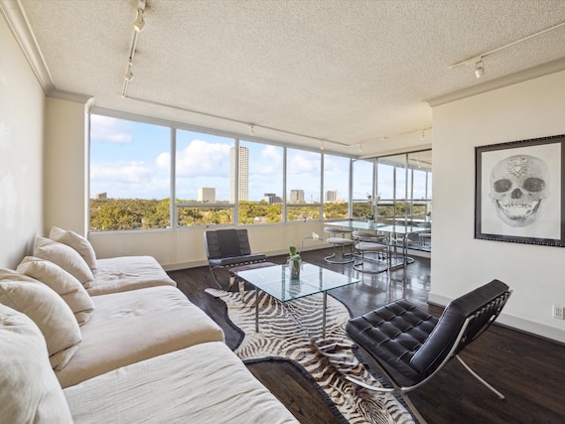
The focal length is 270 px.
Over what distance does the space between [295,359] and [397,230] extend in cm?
316

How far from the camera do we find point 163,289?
7.88 feet

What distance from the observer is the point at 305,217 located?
6876 millimetres

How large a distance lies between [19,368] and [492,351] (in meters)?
3.13

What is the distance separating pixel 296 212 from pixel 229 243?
2.59 m

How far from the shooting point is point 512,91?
8.97ft

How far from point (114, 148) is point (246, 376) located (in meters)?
4.39

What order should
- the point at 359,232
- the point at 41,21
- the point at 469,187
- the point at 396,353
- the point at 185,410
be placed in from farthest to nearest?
1. the point at 359,232
2. the point at 469,187
3. the point at 41,21
4. the point at 396,353
5. the point at 185,410

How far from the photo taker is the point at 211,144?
17.2 feet

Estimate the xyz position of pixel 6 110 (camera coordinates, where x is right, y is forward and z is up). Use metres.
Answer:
(-2.11, 2.06, 0.77)

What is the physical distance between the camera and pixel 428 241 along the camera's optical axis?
19.9 ft

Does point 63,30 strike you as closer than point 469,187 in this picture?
Yes

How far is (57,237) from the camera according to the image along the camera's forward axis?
9.09ft

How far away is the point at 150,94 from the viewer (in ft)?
11.5

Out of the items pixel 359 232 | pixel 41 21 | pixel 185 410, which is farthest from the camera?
pixel 359 232

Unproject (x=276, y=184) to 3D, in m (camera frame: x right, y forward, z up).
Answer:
(-0.14, 6.27, 0.65)

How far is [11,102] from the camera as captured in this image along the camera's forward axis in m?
2.17

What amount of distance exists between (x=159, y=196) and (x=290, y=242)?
10.3 ft

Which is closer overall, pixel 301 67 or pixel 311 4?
pixel 311 4

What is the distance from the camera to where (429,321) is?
2022mm

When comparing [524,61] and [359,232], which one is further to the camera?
[359,232]

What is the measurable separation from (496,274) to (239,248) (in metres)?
3.48

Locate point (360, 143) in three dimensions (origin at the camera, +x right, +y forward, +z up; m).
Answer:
(1.85, 6.25, 1.62)
